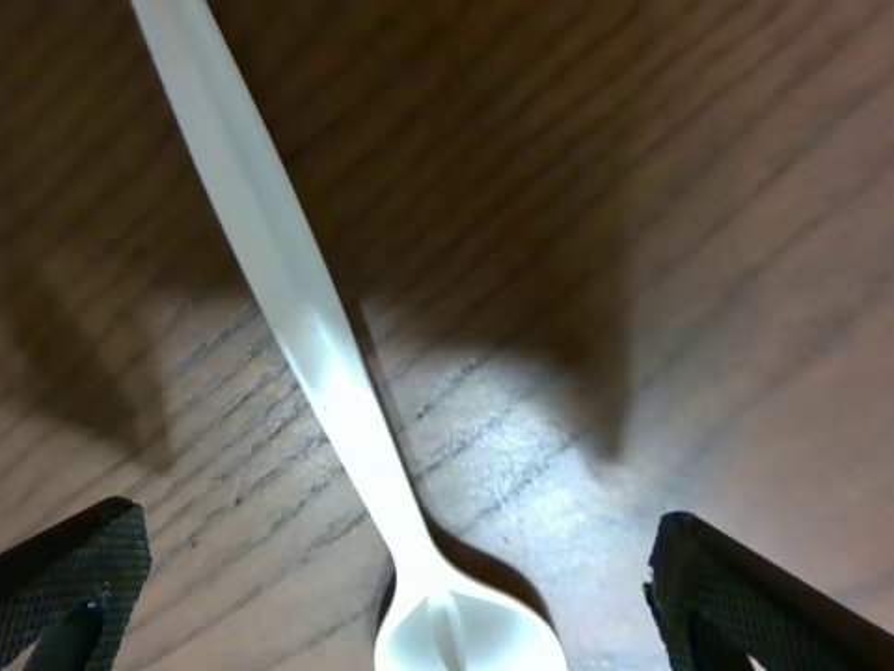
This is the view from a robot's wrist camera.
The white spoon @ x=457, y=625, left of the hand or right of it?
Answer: right
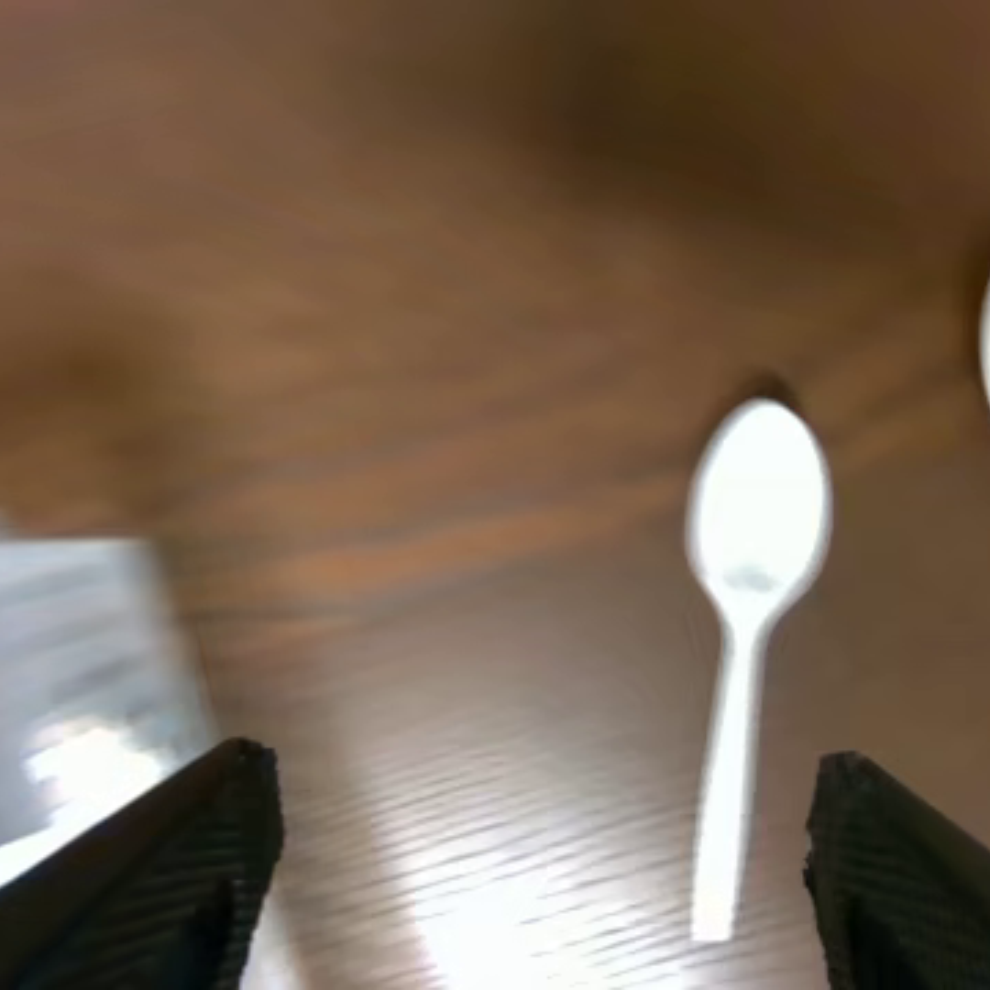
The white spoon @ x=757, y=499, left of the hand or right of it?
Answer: right
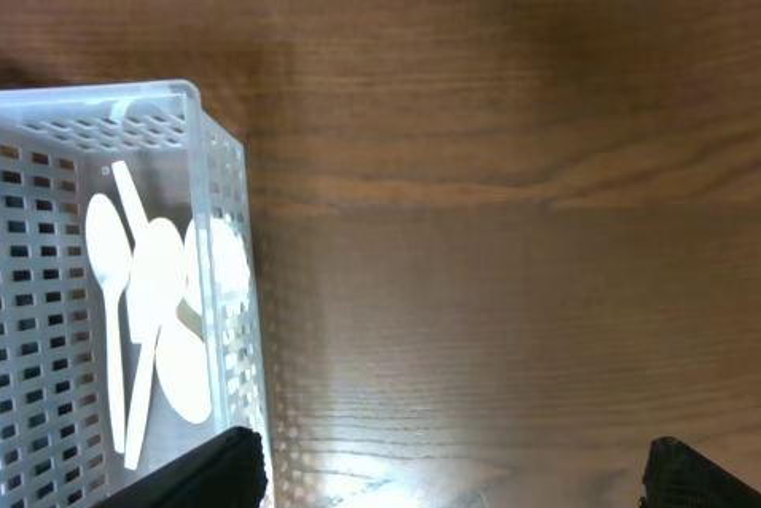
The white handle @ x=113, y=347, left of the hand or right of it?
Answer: left
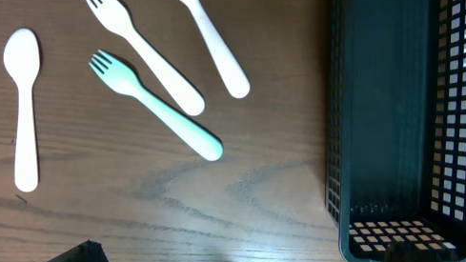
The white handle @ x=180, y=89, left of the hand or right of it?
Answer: left
